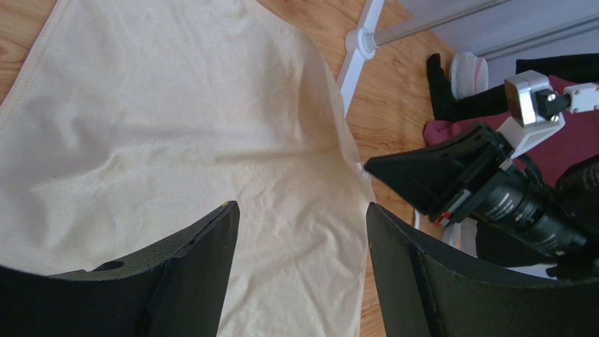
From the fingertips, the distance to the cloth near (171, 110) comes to 23.2 cm.
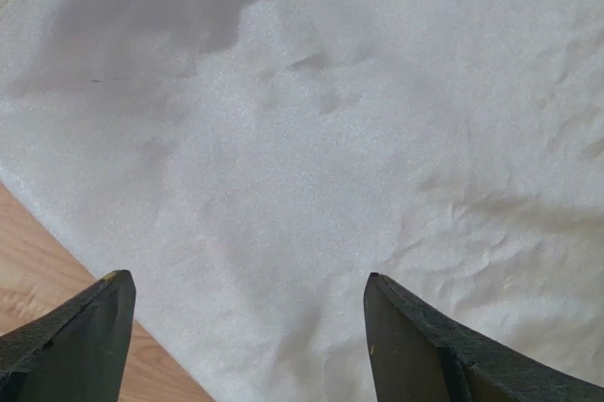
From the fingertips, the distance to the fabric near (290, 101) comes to 12.5 cm.
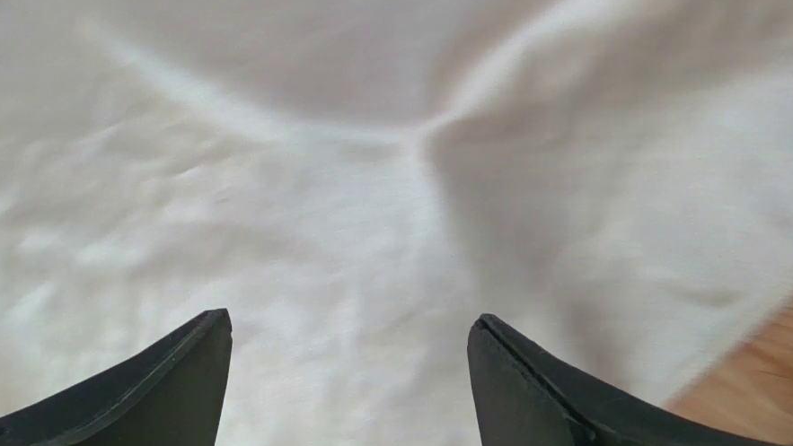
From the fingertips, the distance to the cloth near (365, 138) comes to 13.9 cm.
